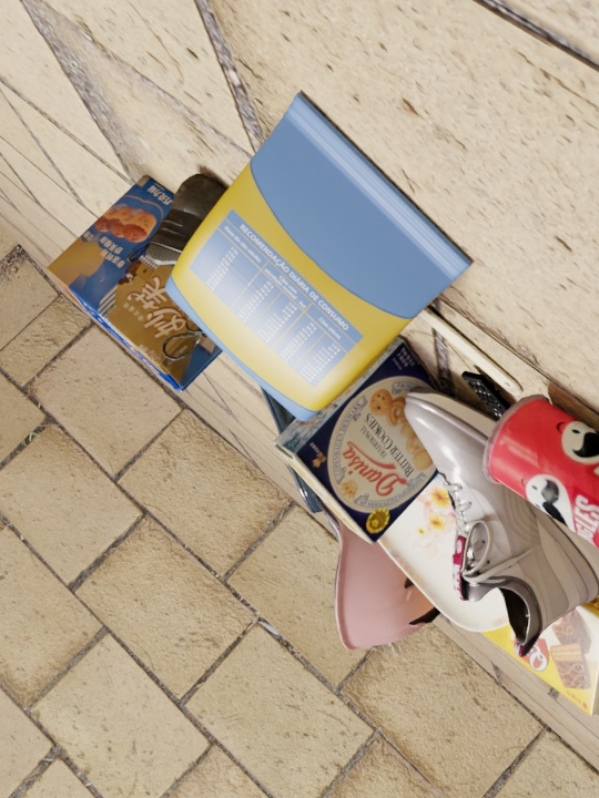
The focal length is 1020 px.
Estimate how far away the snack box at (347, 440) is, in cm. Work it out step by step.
Edges: (306, 485), (432, 382)
Actual size ≈ 14.8 cm
Size in pixels = √((432 − 306)² + (485 − 382)²) = 163 px
Depth = focal length × actual size / size in pixels = 1020 × 14.8 / 163 = 92.6 cm
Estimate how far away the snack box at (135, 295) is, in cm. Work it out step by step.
Edges: (225, 186), (93, 319)
Actual size ≈ 20.2 cm
Size in pixels = √((225 − 93)² + (319 − 186)²) = 187 px
Depth = focal length × actual size / size in pixels = 1020 × 20.2 / 187 = 110.2 cm
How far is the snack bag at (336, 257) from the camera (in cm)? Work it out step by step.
Edges: (226, 188), (389, 346)
Actual size ≈ 16.0 cm
Size in pixels = √((389 − 226)² + (346 − 188)²) = 227 px
Depth = focal length × actual size / size in pixels = 1020 × 16.0 / 227 = 71.9 cm
